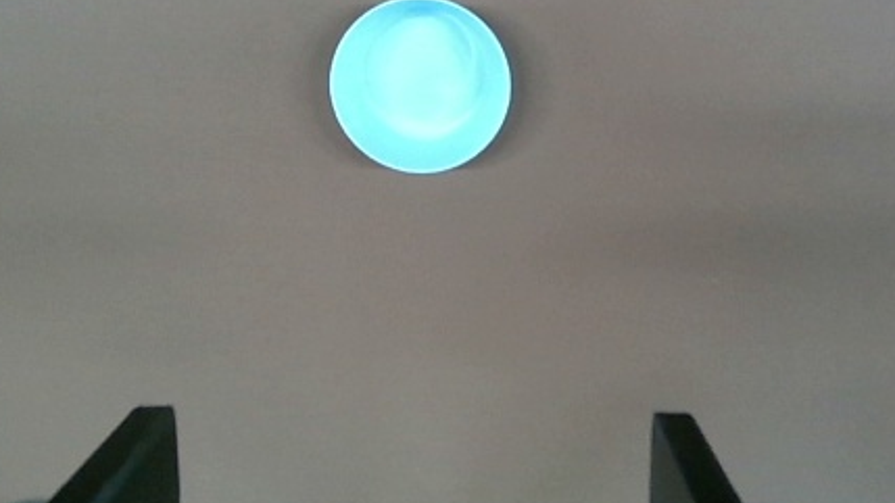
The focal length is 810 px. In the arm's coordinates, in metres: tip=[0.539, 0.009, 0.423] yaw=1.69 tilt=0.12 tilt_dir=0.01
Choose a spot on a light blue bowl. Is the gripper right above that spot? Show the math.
Light blue bowl: at (420, 76)
Spot straight below the gripper: (460, 81)
Gap right in the picture ≈ -0.029 m
Gap up in the picture ≈ 0.004 m
Picture right, in the arm's axes = (cos(yaw), sin(yaw)) = (cos(1.69), sin(1.69)) = (-0.119, 0.993)
Picture up, in the arm's axes = (-sin(yaw), cos(yaw)) = (-0.993, -0.119)
Move = gap right × picture right + gap up × picture up = -0.029 × (-0.119, 0.993) + 0.004 × (-0.993, -0.119) = (-0.001, -0.029) m
Target = tip + move = (0.539, 0.009) + (-0.001, -0.029) = (0.538, -0.020) m
Distance to move = √((-0.001)² + (-0.029)²) = 0.029 m
Lined up (within 0.02 m)? 0.029 ≥ 0.02, so no
